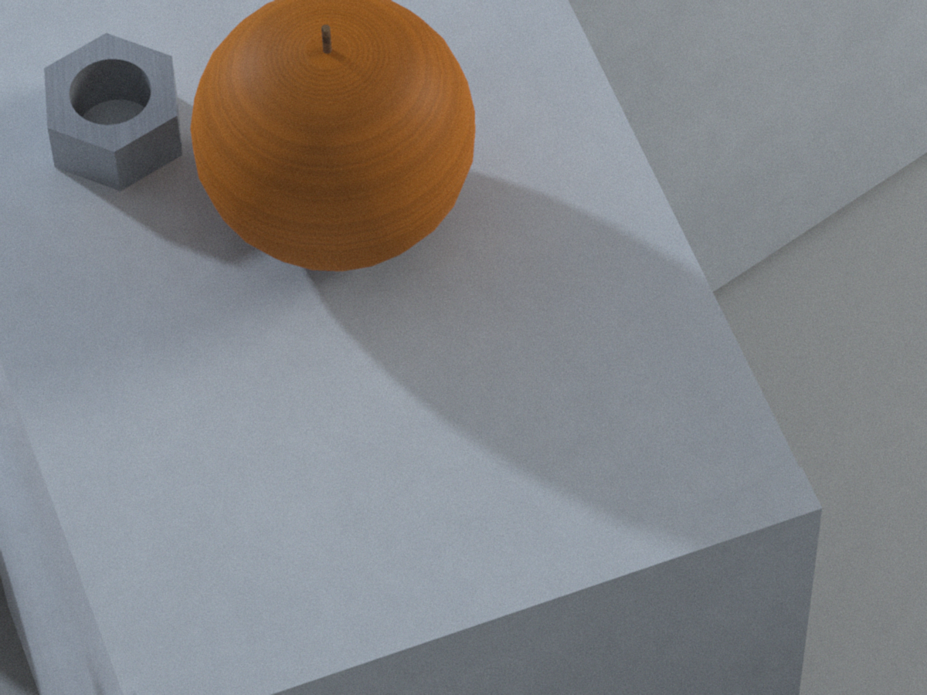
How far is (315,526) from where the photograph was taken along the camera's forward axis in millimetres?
1076

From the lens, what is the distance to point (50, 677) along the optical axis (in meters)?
1.400

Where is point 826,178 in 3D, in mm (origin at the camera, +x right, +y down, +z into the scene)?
(154, -72, 1616)

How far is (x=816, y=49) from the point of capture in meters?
1.526

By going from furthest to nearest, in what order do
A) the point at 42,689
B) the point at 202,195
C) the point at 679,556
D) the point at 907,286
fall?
the point at 907,286 > the point at 42,689 > the point at 202,195 > the point at 679,556

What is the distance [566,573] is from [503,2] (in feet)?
0.666

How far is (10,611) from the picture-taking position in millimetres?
1546

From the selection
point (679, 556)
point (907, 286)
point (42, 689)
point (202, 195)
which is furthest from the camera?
point (907, 286)

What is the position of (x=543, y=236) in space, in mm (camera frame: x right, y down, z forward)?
(24, -33, 1128)

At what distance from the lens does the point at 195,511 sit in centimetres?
107.9

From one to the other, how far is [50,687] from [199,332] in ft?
1.138

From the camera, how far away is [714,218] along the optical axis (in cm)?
157.5

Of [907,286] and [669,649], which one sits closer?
[669,649]

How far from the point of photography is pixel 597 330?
1.110 meters

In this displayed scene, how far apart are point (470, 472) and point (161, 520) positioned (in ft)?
0.291

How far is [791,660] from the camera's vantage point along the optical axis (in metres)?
1.149

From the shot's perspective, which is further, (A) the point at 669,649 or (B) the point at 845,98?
(B) the point at 845,98

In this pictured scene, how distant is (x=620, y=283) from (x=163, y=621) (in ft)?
0.562

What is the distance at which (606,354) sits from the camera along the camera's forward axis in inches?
43.52

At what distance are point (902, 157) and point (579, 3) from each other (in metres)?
0.307

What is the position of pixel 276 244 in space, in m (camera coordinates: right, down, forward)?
(-0.053, -0.029, 1.086)
